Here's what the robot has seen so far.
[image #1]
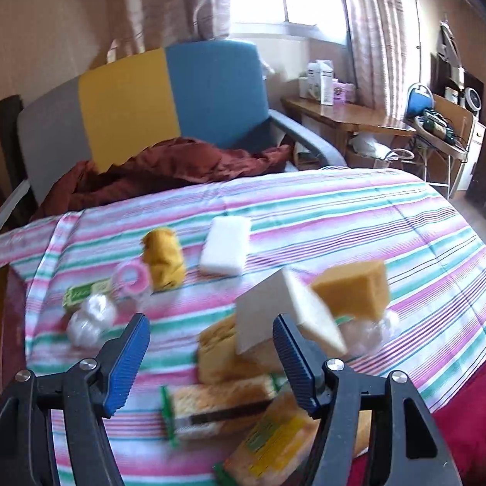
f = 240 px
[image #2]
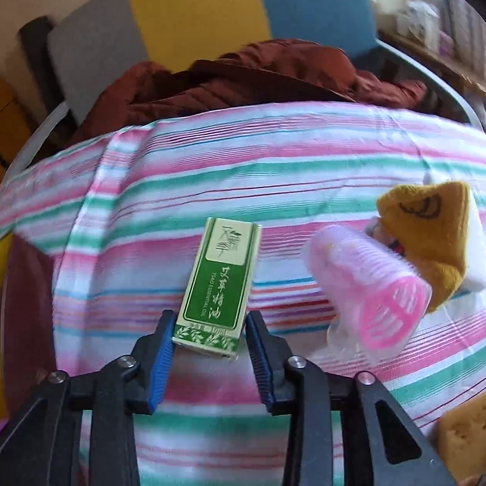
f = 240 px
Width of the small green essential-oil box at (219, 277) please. About 1.2 inches, judging by the image.
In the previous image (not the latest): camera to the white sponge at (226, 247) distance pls Close to 12.5 inches.
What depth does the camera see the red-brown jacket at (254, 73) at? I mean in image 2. It's about 10.7 inches away.
